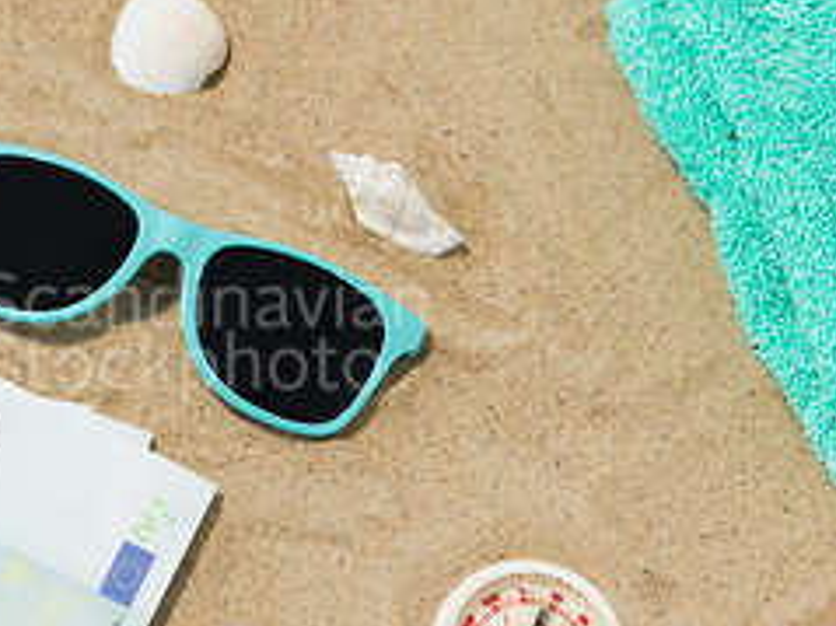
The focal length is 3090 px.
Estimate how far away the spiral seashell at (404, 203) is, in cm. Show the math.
Opposite edges: (343, 152), (434, 256)
Actual size ≈ 3.8 cm
Size in pixels = √((434 − 343)² + (256 − 152)²) = 138 px
Depth = focal length × actual size ÷ size in pixels = 3090 × 3.8 ÷ 138 = 85.1 cm
